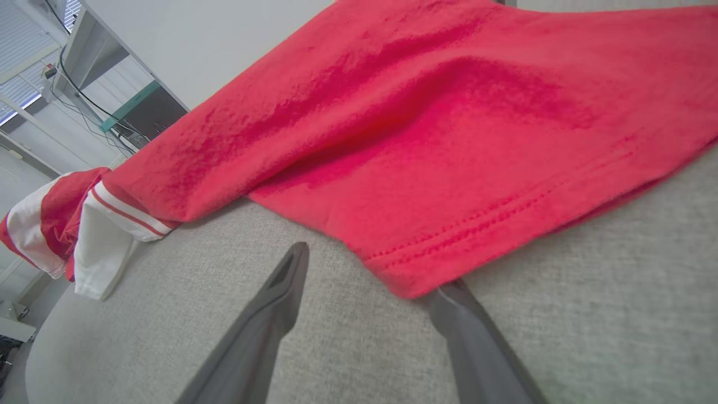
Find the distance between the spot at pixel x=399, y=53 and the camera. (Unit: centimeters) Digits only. 19.9
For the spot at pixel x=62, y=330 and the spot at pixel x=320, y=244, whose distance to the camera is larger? spot at pixel x=62, y=330
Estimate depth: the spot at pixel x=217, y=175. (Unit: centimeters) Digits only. 22.2
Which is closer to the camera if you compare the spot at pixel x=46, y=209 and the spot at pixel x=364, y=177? spot at pixel x=364, y=177
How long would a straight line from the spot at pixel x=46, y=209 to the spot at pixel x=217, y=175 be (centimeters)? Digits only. 31.7
